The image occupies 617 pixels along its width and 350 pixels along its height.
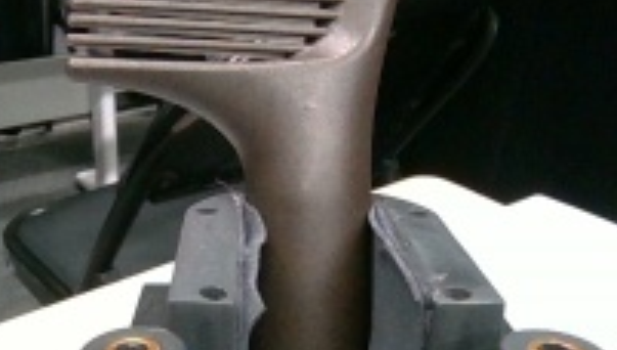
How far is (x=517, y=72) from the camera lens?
1.37 meters

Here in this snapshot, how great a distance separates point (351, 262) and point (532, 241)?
0.38m

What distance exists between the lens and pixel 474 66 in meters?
0.75

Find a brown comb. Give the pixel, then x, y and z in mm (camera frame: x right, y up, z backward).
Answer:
(308, 191), at (0, -3, -99)

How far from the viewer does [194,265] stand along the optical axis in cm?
8.5

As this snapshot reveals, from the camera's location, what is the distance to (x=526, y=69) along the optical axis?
1.35 meters

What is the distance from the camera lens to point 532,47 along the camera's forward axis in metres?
1.33

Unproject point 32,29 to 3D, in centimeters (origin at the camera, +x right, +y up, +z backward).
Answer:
(-76.3, 40.0, -183.8)

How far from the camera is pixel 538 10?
131.4 cm

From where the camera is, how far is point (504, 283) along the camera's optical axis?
1.301 ft

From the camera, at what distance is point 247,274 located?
0.287ft

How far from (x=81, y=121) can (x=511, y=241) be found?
204.3cm

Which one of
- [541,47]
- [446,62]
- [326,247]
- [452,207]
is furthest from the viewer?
[541,47]

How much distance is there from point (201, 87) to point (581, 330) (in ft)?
1.07

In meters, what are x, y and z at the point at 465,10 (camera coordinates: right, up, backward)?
(0.138, 0.145, -0.629)

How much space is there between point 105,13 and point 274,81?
0.03 metres

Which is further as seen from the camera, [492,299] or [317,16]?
[317,16]
